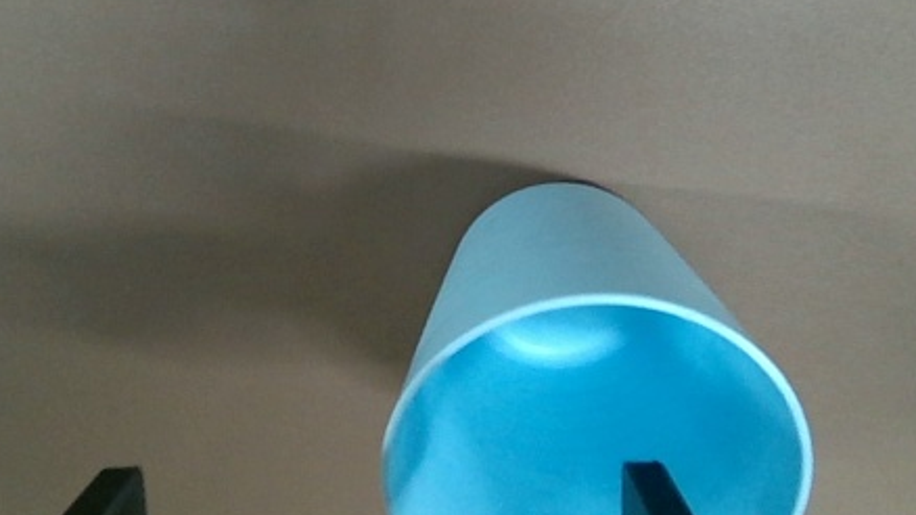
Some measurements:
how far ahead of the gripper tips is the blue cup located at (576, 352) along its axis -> Looks like 6.5 centimetres.
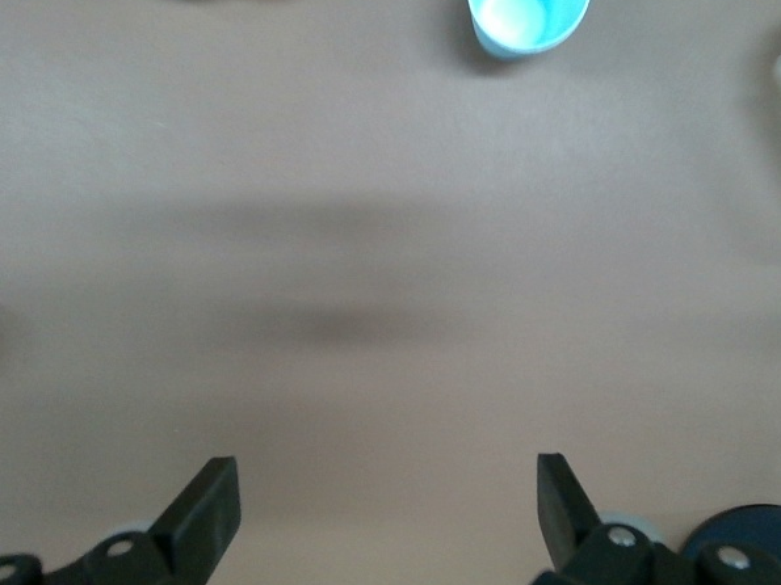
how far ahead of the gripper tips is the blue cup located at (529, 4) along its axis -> Looks like 25.4 centimetres.
